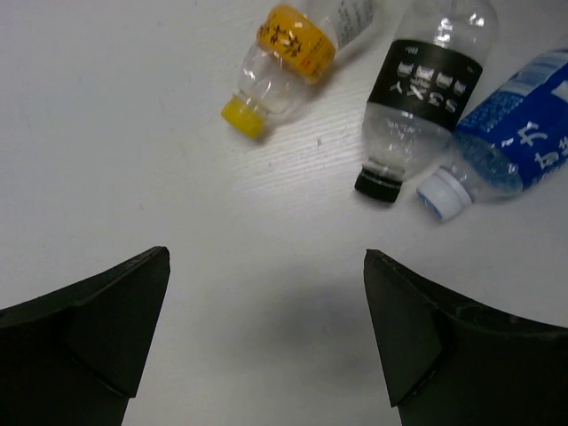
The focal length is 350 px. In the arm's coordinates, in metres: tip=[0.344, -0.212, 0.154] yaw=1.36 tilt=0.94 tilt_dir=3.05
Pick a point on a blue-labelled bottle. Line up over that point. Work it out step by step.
Blue-labelled bottle: at (509, 144)
Going straight down, the gripper lands at: (299, 243)
Offset right in the image ≈ 0.131 m
Offset up in the image ≈ 0.062 m
Image right, in the arm's axes = (cos(yaw), sin(yaw)) = (cos(1.36), sin(1.36)) = (0.209, 0.978)
Image up, in the arm's axes = (-sin(yaw), cos(yaw)) = (-0.978, 0.209)
Move = offset right × image right + offset up × image up = 0.131 × (0.209, 0.978) + 0.062 × (-0.978, 0.209) = (-0.033, 0.141) m
New position = tip + move = (0.344, -0.212) + (-0.033, 0.141) = (0.311, -0.071) m
Length of the move = √((-0.033)² + 0.141²) = 0.145 m
Lined up to begin with (within 0.02 m)? 0.145 ≥ 0.02, so no
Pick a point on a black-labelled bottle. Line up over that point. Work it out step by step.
Black-labelled bottle: at (432, 67)
Going straight down, the gripper lands at: (299, 243)
Offset right in the image ≈ 0.088 m
Offset up in the image ≈ 0.110 m
Image right, in the arm's axes = (cos(yaw), sin(yaw)) = (cos(1.36), sin(1.36)) = (0.209, 0.978)
Image up, in the arm's axes = (-sin(yaw), cos(yaw)) = (-0.978, 0.209)
Move = offset right × image right + offset up × image up = 0.088 × (0.209, 0.978) + 0.110 × (-0.978, 0.209) = (-0.089, 0.109) m
New position = tip + move = (0.344, -0.212) + (-0.089, 0.109) = (0.255, -0.103) m
Length of the move = √((-0.089)² + 0.109²) = 0.141 m
Lined up to begin with (within 0.02 m)? 0.141 ≥ 0.02, so no
